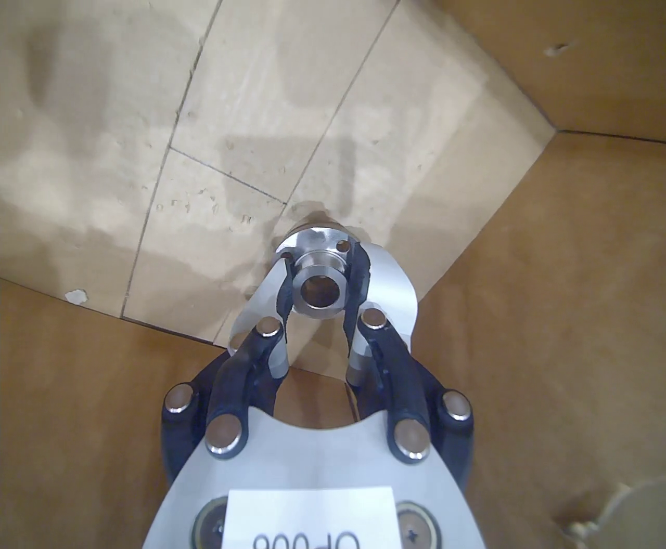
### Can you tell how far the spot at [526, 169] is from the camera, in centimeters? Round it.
approximately 14 centimeters

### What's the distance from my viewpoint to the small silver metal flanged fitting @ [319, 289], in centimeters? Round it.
approximately 13 centimeters

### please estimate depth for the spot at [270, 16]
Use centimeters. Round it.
approximately 9 centimeters

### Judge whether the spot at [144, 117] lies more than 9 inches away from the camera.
no

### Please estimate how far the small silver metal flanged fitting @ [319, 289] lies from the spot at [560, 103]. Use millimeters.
approximately 149 millimeters

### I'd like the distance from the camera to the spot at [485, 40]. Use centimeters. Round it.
approximately 10 centimeters

